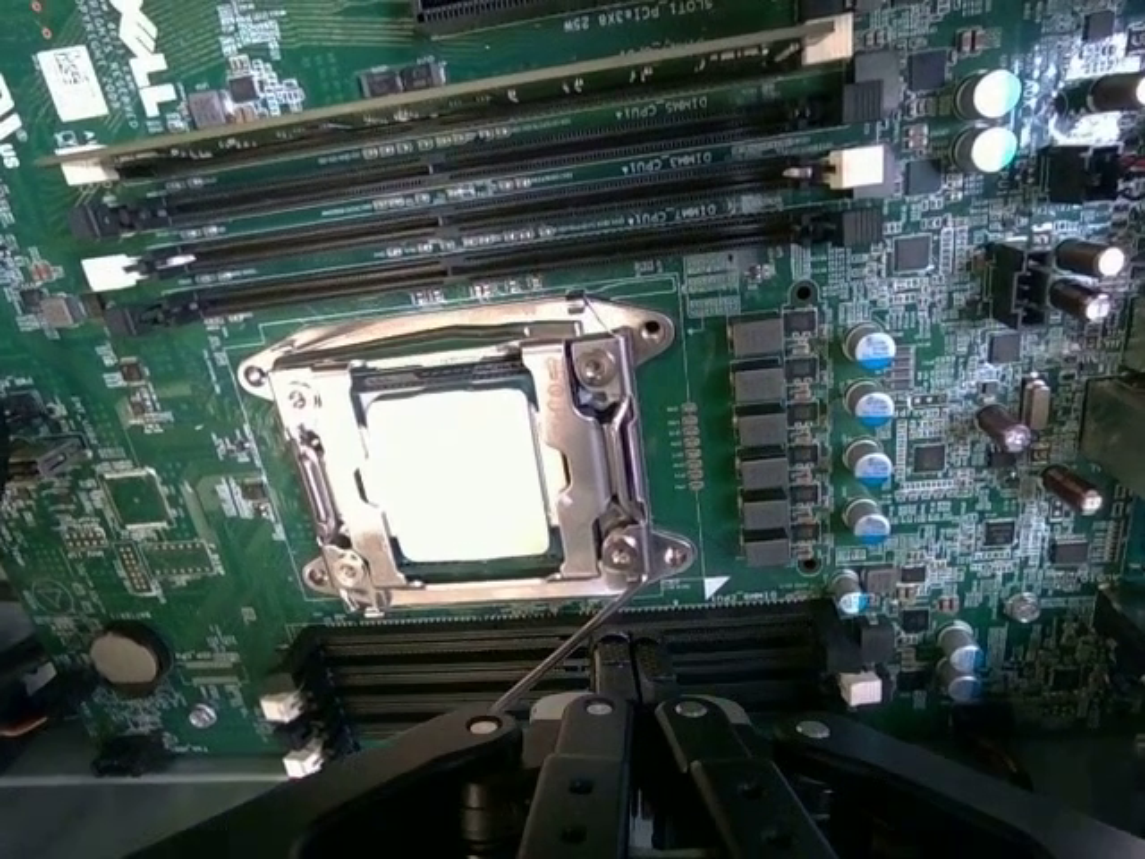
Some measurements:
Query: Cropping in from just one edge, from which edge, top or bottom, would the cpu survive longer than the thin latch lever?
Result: Bottom.
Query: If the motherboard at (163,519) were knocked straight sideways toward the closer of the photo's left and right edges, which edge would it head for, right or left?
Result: Left.
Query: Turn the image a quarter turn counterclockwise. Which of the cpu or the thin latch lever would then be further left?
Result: The cpu.
